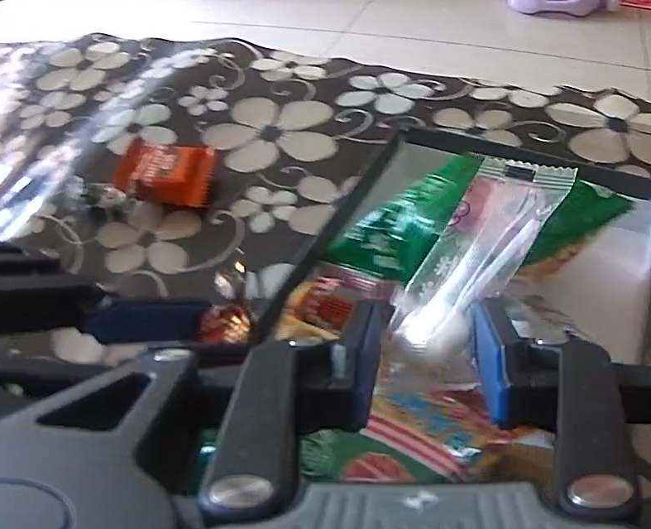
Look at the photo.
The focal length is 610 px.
In camera coordinates, the spot at [161, 93] has a depth of 20.2 in.
The camera is separated from the spot at [149, 413] by 3.0 in.
Behind the spot at [193, 309], at a greater camera distance, sits the spot at [138, 135], by 9.2 in.
The spot at [286, 315] has a depth from the camera of 11.9 in.
A straight line from the spot at [149, 413] to the spot at [193, 309] would be 6.4 in long.
From the spot at [574, 120] to the spot at [334, 20] it is 52.6 in.
From the viewpoint of this photo, the spot at [334, 20] is 64.2 in away.
